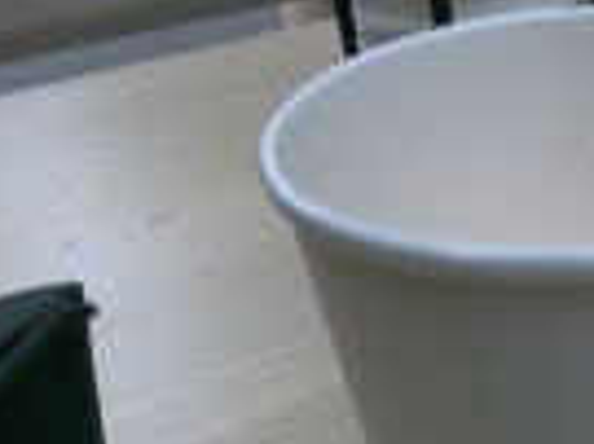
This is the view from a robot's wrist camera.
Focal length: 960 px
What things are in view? A white cup, a dark green object, a light wood surface, and a partly visible item with black strips
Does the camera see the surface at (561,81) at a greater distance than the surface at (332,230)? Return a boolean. True
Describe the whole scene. A white cup with a rounded rim fills the right side of a slightly blurry view. It is on a pale wood-look surface with a couple of small dark marks. A dark green object sits at the lower left, and something pale with black strips is partly visible behind the cup.
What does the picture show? A close-up of a white cup on a light wood-look surface, with a dark object at the lower left.
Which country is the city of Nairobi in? Kenya
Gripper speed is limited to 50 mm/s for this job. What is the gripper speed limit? 50 mm/s
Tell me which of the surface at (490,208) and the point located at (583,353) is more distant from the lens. surface at (490,208)
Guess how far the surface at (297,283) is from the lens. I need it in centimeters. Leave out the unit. 31.5
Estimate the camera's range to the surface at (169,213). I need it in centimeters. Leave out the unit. 38.1
